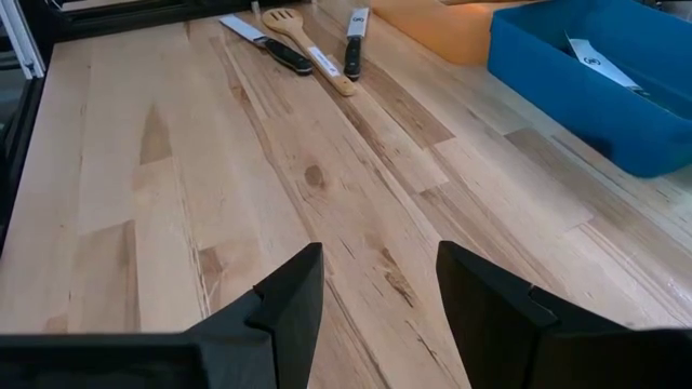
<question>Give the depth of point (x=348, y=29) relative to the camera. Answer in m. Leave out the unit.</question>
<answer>0.529</answer>
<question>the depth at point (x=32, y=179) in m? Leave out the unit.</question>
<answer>0.327</answer>
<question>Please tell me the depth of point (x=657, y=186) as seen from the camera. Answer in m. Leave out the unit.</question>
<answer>0.317</answer>
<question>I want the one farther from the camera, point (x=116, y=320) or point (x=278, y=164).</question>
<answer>point (x=278, y=164)</answer>
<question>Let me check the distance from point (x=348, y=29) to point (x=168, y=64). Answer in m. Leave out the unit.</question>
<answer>0.263</answer>
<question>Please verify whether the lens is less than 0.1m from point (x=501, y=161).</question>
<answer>no</answer>
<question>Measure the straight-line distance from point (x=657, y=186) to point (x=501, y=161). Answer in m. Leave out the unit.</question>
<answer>0.139</answer>
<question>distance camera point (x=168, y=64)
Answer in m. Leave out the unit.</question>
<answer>0.479</answer>
